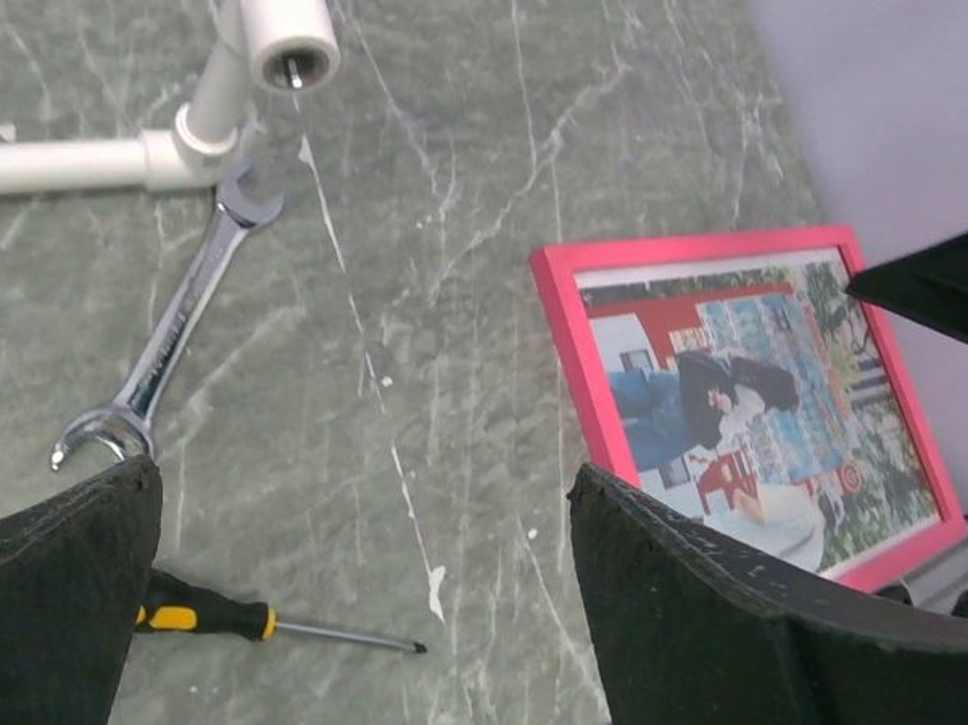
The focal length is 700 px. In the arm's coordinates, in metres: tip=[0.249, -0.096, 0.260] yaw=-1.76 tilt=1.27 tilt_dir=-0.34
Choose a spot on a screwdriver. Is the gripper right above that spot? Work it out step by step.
Screwdriver: at (213, 616)
Spot straight below the gripper: (167, 567)
Error right in the image ~ 0.022 m
Error up in the image ~ -0.024 m
Image right, in the arm's axes = (cos(yaw), sin(yaw)) = (cos(-1.76), sin(-1.76)) = (-0.188, -0.982)
Image up, in the arm's axes = (-sin(yaw), cos(yaw)) = (0.982, -0.188)
Move = error right * image right + error up * image up = 0.022 * (-0.188, -0.982) + (-0.024) * (0.982, -0.188) = (-0.028, -0.017) m
Goal = tip + move = (0.249, -0.096) + (-0.028, -0.017) = (0.221, -0.113) m
Distance to move = sqrt((-0.028)**2 + (-0.017)**2) = 0.033 m
Lined up (within 0.02 m)? 0.033 >= 0.02, so no
